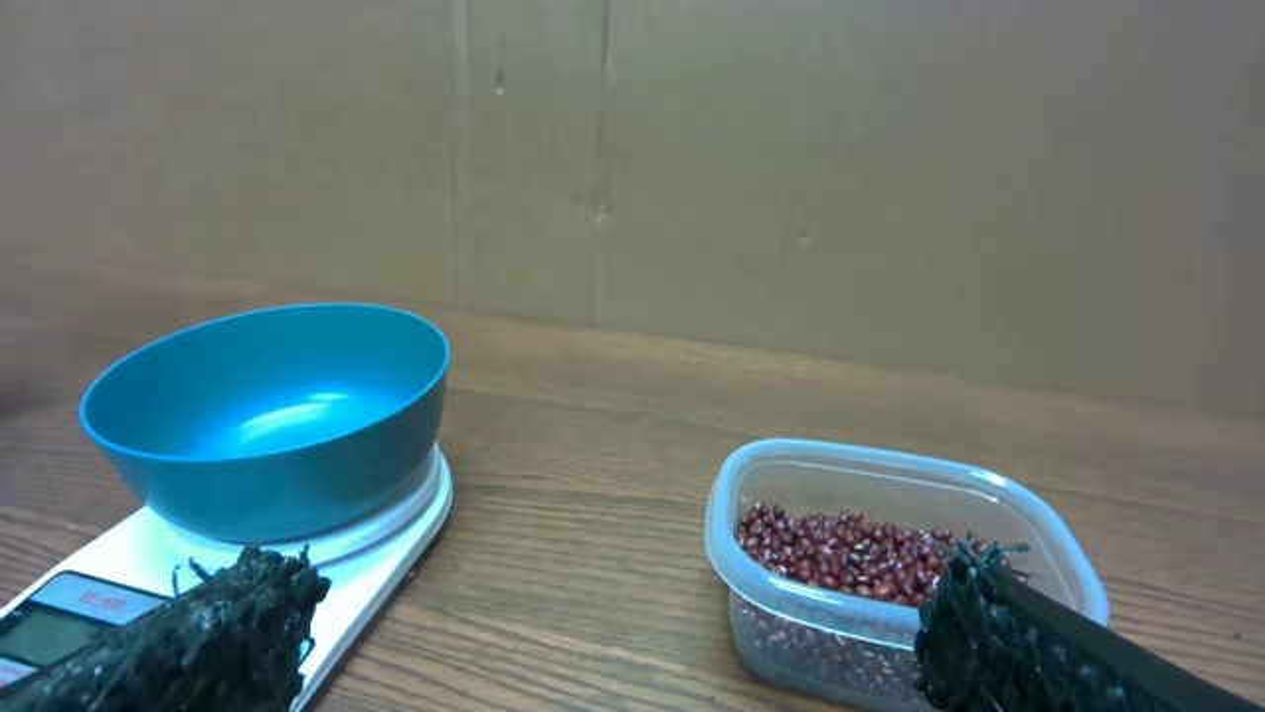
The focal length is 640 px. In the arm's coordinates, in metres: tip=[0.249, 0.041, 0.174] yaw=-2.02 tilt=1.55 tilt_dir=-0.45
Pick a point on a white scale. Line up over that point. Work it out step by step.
White scale: pixel (107, 584)
Where the gripper would land: below the image
Offset right in the image ≈ -0.234 m
Offset up in the image ≈ 0.148 m
Image right, in the arm's axes = (cos(yaw), sin(yaw)) = (cos(-2.02), sin(-2.02)) = (-0.434, -0.901)
Image up, in the arm's axes = (-sin(yaw), cos(yaw)) = (0.901, -0.434)
Move = offset right × image right + offset up × image up = -0.234 × (-0.434, -0.901) + 0.148 × (0.901, -0.434) = (0.235, 0.147) m
Goal = tip + move = (0.249, 0.041) + (0.235, 0.147) = (0.484, 0.188) m
Distance to move = √(0.235² + 0.147²) = 0.277 m
Lined up before the move (within 0.02 m)? 0.277 ≥ 0.02, so no
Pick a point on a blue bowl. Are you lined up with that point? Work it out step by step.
Blue bowl: pixel (261, 422)
Where the gripper would land: below the image
Offset right in the image ≈ -0.213 m
Offset up in the image ≈ 0.256 m
Image right, in the arm's axes = (cos(yaw), sin(yaw)) = (cos(-2.02), sin(-2.02)) = (-0.434, -0.901)
Image up, in the arm's axes = (-sin(yaw), cos(yaw)) = (0.901, -0.434)
Move = offset right × image right + offset up × image up = -0.213 × (-0.434, -0.901) + 0.256 × (0.901, -0.434) = (0.323, 0.081) m
Goal = tip + move = (0.249, 0.041) + (0.323, 0.081) = (0.572, 0.122) m
Distance to move = √(0.323² + 0.081²) = 0.333 m
Lined up (within 0.02 m)? 0.333 ≥ 0.02, so no
